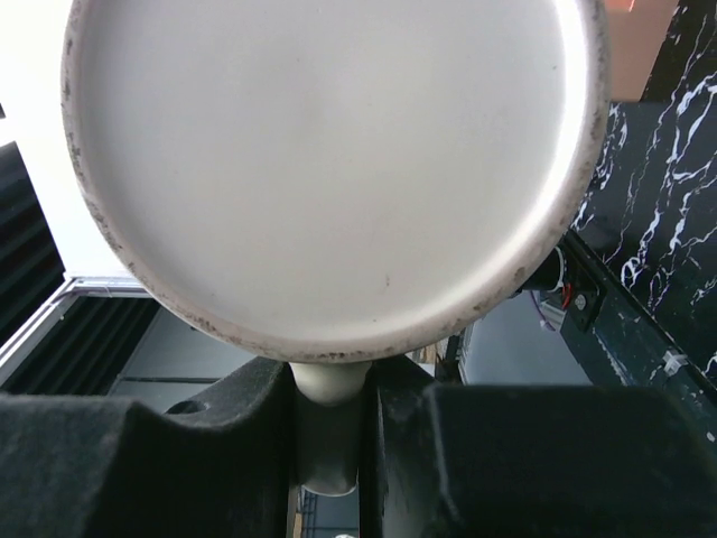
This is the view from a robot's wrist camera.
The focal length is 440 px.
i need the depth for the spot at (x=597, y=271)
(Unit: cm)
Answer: Somewhere near 52.3 cm.
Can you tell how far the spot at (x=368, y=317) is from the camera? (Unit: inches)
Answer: 3.0 in from the camera.
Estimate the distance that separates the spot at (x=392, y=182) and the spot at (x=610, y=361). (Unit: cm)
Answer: 51.7 cm or so.
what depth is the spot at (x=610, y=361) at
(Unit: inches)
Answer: Somewhere near 19.4 in.
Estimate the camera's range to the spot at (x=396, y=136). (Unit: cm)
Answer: Depth: 7.2 cm.
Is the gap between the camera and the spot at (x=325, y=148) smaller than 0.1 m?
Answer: yes
